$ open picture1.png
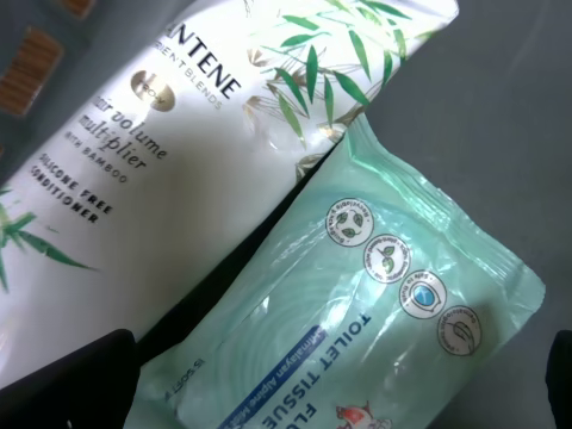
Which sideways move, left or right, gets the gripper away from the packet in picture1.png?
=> Right.
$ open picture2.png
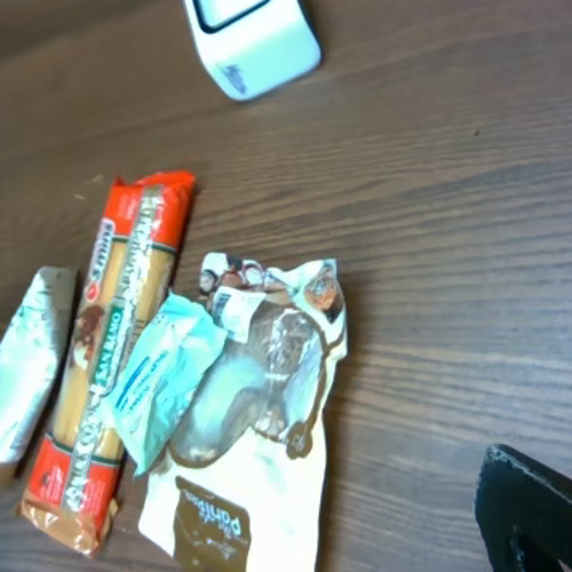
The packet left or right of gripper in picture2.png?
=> Left.
